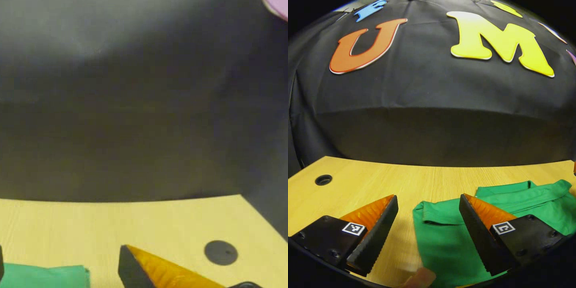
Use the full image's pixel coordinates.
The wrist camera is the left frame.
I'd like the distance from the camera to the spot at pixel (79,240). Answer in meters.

Looks like 0.259 meters.

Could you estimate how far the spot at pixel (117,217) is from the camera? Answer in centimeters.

31.8 centimeters from the camera.

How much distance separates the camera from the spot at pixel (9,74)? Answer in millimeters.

Roughly 218 millimeters.

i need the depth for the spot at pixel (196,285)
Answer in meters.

That's 0.093 meters.

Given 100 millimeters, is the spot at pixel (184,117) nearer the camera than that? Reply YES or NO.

NO

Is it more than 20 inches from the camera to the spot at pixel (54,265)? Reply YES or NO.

NO

